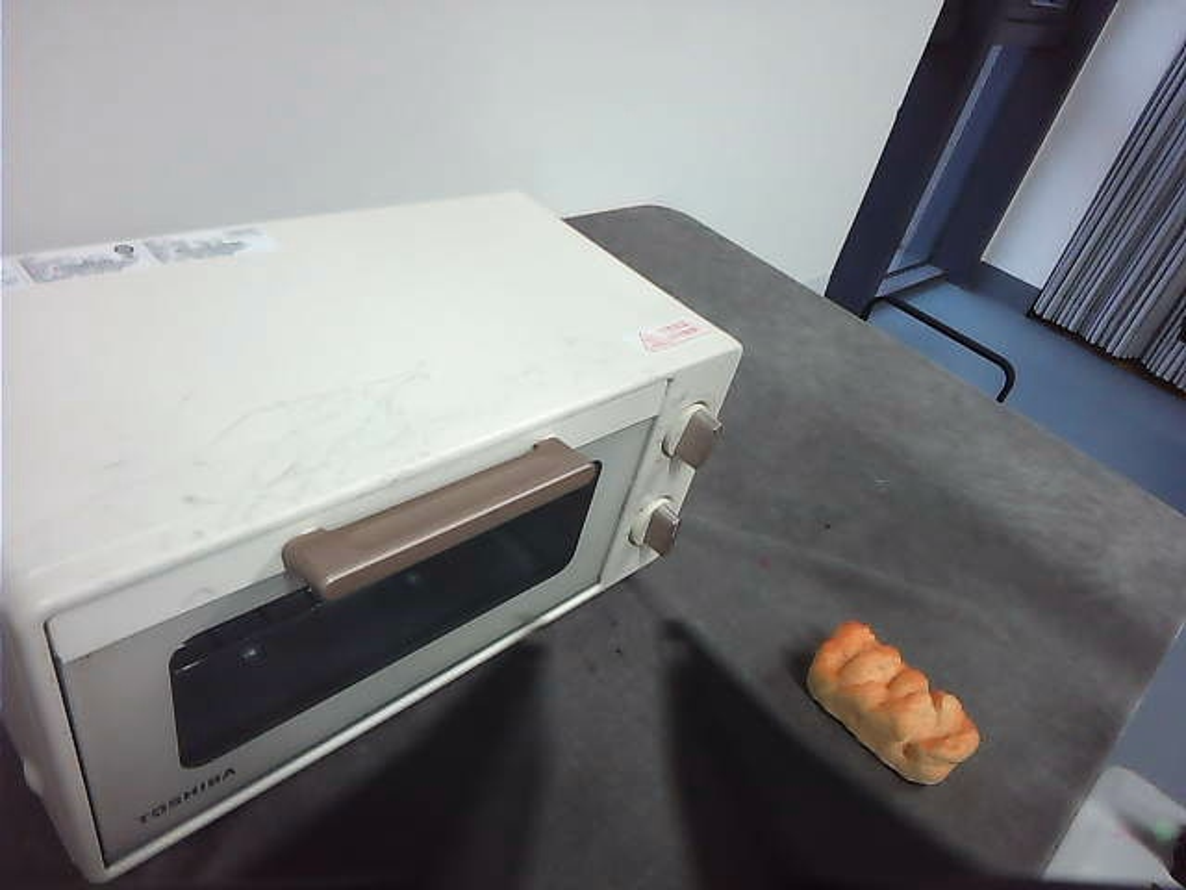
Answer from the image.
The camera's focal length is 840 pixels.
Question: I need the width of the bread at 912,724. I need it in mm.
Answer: ~56 mm

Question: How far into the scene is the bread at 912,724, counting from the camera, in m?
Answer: ~0.507 m

